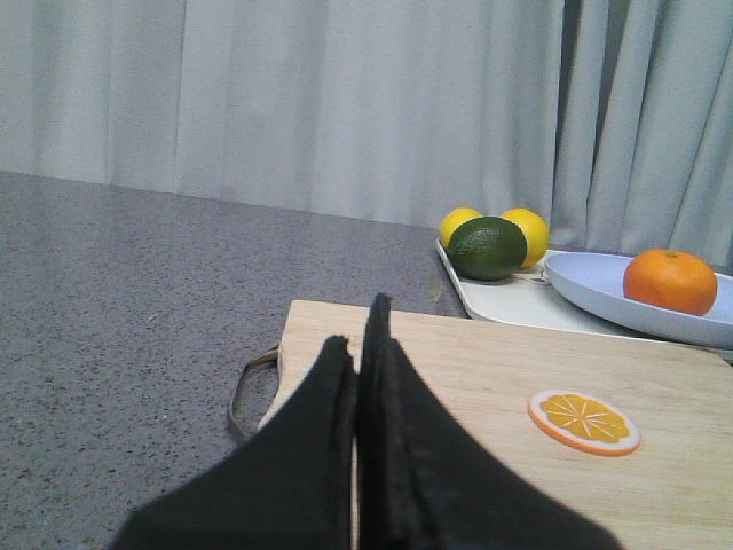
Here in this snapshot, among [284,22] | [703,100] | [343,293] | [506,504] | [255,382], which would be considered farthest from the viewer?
[703,100]

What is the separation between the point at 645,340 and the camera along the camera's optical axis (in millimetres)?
449

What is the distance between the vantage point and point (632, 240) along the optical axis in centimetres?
82.6

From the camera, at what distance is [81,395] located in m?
0.30

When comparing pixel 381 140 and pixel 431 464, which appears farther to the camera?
pixel 381 140

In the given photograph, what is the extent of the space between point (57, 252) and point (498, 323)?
383 mm

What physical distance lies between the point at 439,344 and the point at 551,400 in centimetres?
8.6

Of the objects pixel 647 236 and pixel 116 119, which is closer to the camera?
pixel 116 119

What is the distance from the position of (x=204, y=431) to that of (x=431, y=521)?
24.5cm

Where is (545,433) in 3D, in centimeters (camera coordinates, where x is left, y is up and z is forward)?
(-9.3, -9.6, 29.5)

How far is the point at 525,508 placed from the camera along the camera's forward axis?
0.06m

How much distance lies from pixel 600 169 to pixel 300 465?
0.81 metres

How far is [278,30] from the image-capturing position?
71.4 centimetres

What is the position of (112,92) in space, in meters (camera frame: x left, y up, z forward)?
(0.325, 0.201, 0.723)

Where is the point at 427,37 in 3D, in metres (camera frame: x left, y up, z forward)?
(-0.077, 0.272, 0.724)

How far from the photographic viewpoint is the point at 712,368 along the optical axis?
412 mm

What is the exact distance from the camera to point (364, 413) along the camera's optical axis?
11.0 cm

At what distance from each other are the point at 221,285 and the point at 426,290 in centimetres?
19.0

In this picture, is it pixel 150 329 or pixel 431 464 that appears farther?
pixel 150 329

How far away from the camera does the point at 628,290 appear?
51.8 centimetres

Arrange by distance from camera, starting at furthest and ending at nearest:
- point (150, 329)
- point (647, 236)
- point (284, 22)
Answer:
1. point (647, 236)
2. point (284, 22)
3. point (150, 329)

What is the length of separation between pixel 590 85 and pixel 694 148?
17.9 cm

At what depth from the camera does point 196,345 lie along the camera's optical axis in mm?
366
